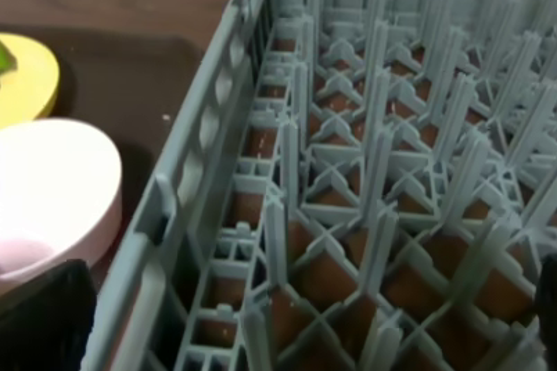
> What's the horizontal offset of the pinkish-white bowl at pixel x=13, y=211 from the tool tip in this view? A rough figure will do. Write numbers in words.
left: eight inches
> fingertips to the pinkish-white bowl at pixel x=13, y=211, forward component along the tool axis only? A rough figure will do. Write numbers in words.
seven inches
